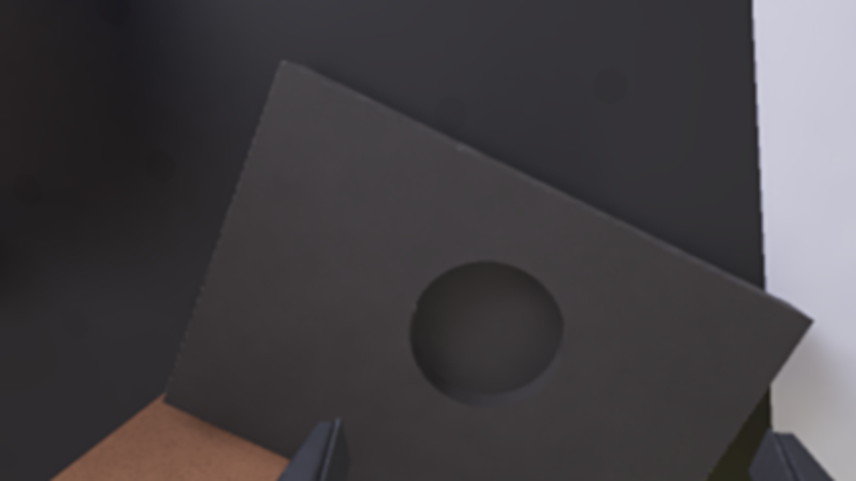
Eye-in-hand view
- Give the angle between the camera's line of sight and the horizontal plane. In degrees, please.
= 76
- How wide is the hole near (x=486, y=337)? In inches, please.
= 1.6
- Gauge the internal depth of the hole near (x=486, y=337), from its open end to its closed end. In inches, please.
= 0.3
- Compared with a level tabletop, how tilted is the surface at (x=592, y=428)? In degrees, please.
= 0
